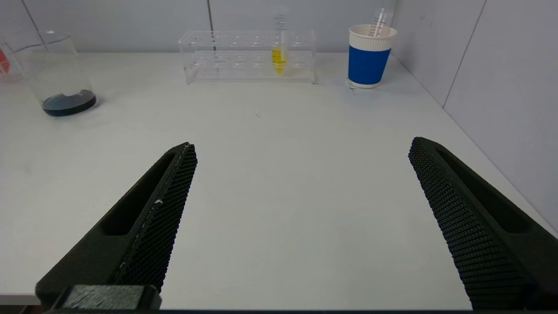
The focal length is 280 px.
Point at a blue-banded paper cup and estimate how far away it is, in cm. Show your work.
Pixel: (369, 47)
Edges: (371, 87), (373, 36)
Size in pixels = sqrt((373 - 371)^2 + (87 - 36)^2) = 51 px
Real size ≈ 8.9 cm
Distance from the camera = focal length * real size / size in pixels = 280 * 8.9 / 51 = 48.9 cm
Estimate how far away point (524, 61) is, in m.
0.293
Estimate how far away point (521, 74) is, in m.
0.298
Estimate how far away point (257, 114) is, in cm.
43.2
